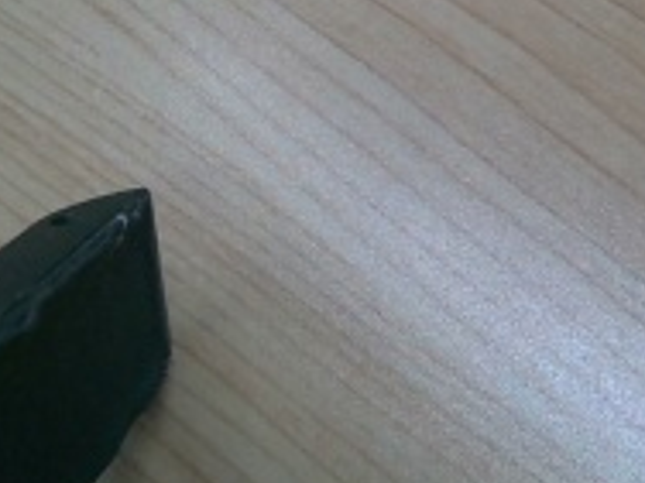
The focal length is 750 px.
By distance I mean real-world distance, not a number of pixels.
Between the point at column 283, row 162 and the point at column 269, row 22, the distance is one inch.
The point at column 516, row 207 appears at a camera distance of four inches.
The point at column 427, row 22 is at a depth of five inches.
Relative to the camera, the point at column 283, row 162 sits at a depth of four inches.
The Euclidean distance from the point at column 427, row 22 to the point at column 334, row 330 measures two inches.
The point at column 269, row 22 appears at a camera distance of five inches.
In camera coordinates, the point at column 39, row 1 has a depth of five inches.
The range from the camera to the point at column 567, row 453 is four inches.
